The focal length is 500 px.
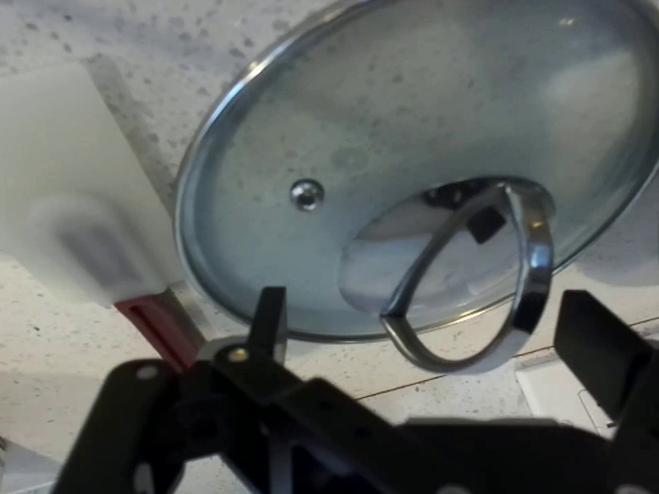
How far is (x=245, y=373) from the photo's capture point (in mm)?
109

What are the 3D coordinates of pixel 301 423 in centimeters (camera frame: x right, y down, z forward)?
(-0.5, 3.1, 8.7)

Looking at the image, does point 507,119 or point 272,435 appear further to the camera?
point 507,119

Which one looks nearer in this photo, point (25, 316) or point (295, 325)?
point (25, 316)

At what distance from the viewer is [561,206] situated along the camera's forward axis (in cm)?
20.2

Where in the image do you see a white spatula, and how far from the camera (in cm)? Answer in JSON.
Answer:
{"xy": [53, 171], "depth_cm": 14.0}

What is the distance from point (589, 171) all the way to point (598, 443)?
12.9cm

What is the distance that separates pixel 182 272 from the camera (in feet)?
0.606

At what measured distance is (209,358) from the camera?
4.59 inches

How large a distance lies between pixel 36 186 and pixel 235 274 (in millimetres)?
73

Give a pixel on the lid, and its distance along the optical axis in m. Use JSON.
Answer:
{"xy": [252, 226], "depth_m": 0.175}

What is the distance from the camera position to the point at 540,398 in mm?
337

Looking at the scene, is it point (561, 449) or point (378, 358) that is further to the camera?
point (378, 358)

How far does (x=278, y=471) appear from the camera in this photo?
0.323 feet

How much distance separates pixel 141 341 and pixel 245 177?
0.110 metres

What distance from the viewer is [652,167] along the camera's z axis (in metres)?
0.187

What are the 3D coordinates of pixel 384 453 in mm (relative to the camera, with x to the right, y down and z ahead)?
(9, 32, 78)

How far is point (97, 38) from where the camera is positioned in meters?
0.117
